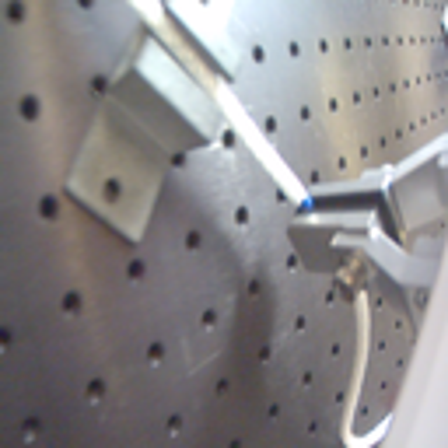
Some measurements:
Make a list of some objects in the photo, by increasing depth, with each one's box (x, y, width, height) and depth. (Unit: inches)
1. metal bracket: [164, 0, 78, 80], 4.2 in
2. metal bracket: [66, 35, 154, 207], 4.4 in

